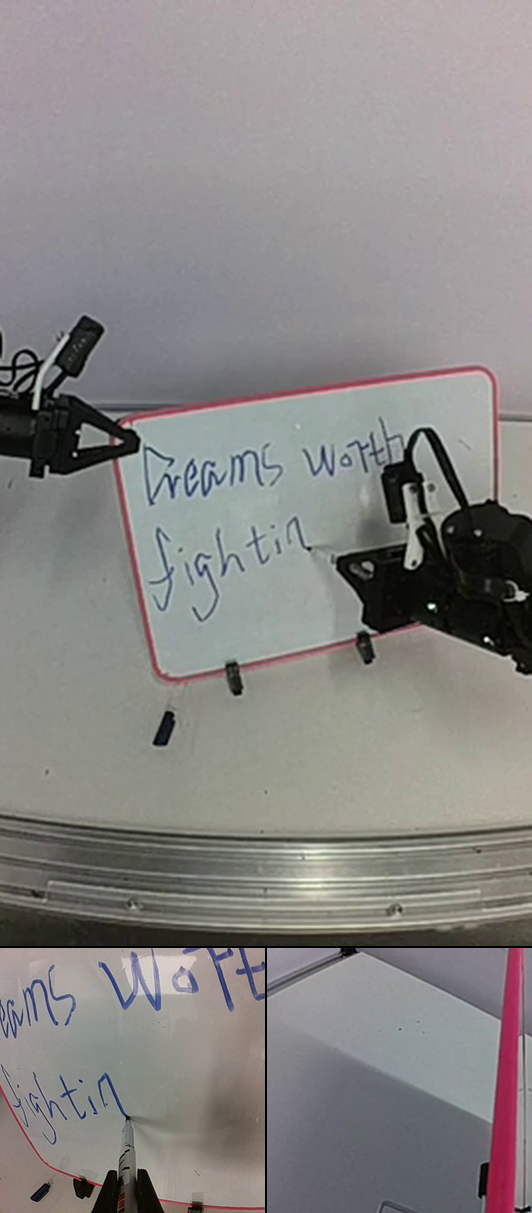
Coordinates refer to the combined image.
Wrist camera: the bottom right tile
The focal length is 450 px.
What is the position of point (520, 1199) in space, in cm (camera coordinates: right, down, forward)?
(13.3, 13.1, 46.8)

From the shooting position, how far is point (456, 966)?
2.765 feet

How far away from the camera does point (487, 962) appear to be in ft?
2.631

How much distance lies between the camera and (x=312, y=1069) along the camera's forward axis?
1.820 feet

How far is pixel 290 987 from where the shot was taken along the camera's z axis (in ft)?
2.284

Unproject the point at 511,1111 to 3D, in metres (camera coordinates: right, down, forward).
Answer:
(0.027, 0.007, 0.106)

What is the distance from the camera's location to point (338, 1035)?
624 millimetres

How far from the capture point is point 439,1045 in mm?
662

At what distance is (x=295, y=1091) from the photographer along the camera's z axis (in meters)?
0.519

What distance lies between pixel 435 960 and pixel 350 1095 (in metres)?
0.431

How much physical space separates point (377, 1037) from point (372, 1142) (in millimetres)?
200

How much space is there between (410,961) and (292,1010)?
0.330 m

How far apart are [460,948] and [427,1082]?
35.1 cm

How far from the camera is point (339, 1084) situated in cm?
54.3

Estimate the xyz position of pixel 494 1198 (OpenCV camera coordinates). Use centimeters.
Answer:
(1.9, 2.3, 8.5)

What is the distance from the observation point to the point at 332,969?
30.29 inches
